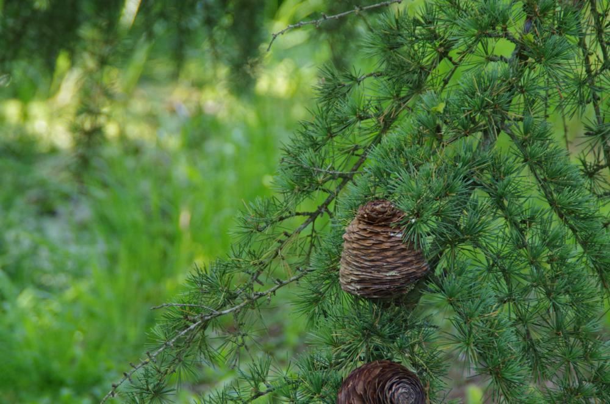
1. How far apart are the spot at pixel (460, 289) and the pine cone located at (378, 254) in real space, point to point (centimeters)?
6.2
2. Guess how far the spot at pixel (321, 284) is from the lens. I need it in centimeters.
73.3
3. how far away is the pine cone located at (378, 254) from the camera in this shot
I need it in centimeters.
66.7
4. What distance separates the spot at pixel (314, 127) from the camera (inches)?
30.2
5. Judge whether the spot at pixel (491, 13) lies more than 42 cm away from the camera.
Yes
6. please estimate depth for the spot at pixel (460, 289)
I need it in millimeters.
656
